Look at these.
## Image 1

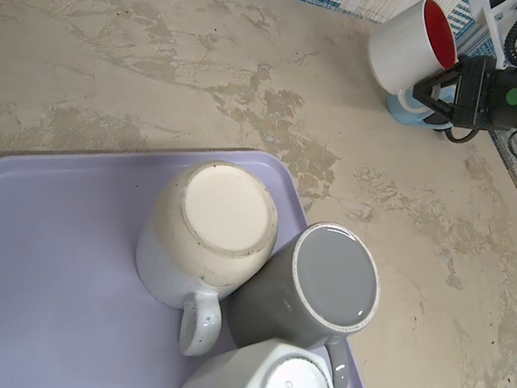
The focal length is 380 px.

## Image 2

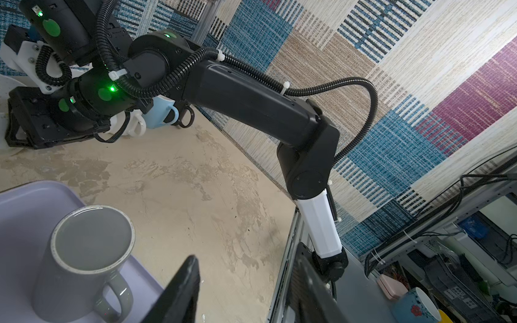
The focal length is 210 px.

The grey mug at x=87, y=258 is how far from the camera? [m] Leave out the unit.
0.202
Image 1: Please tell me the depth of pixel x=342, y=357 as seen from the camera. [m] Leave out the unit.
0.267
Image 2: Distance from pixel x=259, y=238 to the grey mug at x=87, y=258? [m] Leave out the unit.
0.402
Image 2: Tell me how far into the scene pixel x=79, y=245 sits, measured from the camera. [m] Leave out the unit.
0.204
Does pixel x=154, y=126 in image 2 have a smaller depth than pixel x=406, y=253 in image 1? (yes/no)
No
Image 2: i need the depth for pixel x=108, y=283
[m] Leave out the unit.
0.223
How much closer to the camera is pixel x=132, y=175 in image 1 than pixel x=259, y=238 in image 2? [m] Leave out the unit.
0.192
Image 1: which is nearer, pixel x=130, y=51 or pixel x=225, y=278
pixel x=225, y=278
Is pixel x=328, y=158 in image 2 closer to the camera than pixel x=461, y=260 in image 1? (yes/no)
Yes
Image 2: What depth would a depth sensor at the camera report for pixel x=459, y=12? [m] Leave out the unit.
0.546
